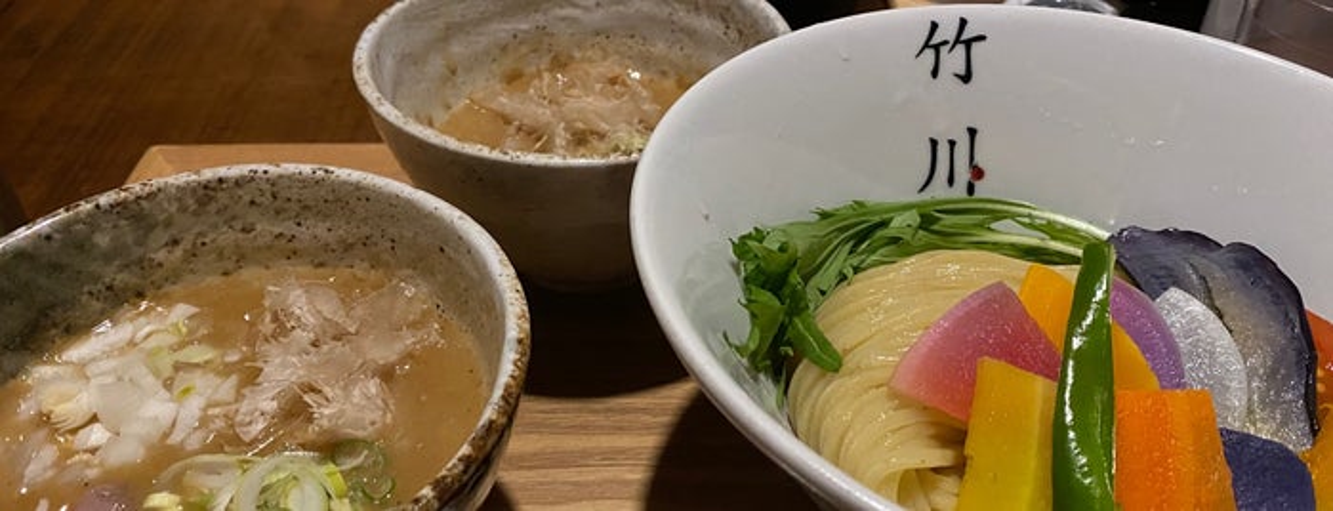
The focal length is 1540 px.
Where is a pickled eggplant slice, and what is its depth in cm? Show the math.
Pixel: (1244, 315)
Edge pixels: (1166, 229), (1316, 429)
Span in the image = sqrt((1316 - 1166)^2 + (429 - 229)^2) = 250 px
Real span: about 7.0 cm
Depth = focal length * real span / span in the image = 1540 * 7.0 / 250 = 43.1 cm
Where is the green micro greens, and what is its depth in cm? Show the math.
Pixel: (874, 243)
Edge pixels: (744, 300), (1103, 231)
Span in the image = sqrt((1103 - 744)^2 + (300 - 231)^2) = 366 px
Real span: about 10.7 cm
Depth = focal length * real span / span in the image = 1540 * 10.7 / 366 = 45.0 cm
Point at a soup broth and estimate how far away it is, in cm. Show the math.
Pixel: (571, 105)
Edge pixels: (435, 126), (697, 79)
Span in the image = sqrt((697 - 435)^2 + (126 - 79)^2) = 266 px
Real span: about 9.7 cm
Depth = focal length * real span / span in the image = 1540 * 9.7 / 266 = 56.2 cm
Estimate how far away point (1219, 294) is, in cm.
43.6
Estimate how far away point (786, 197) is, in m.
0.458
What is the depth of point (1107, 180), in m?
0.487
